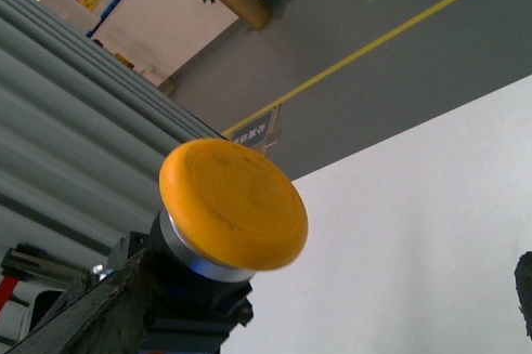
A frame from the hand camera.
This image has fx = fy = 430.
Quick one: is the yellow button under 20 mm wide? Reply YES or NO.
NO
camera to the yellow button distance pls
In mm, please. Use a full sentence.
From where the picture was taken, the yellow button is about 91 mm away.
